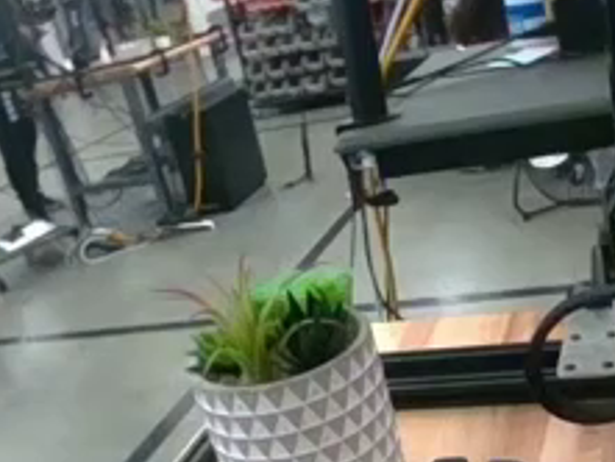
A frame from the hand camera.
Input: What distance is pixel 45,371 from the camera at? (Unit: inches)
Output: roughly 124.0 inches
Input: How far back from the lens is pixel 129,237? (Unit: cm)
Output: roughly 421.1 centimetres
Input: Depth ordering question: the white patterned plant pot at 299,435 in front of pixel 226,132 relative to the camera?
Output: yes
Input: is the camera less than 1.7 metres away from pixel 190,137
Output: no
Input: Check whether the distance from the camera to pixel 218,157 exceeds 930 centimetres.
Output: no
